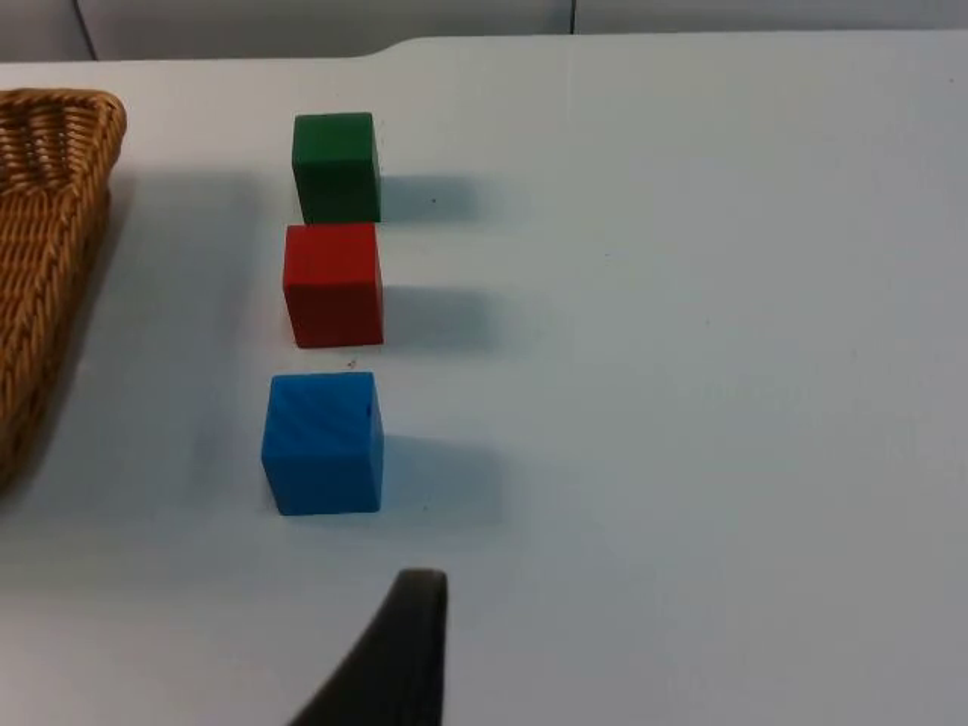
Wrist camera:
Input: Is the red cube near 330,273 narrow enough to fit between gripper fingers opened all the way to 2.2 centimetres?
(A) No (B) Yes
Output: A
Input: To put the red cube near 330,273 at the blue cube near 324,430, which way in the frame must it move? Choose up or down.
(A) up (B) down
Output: B
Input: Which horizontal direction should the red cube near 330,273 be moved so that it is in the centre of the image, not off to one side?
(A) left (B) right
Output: B
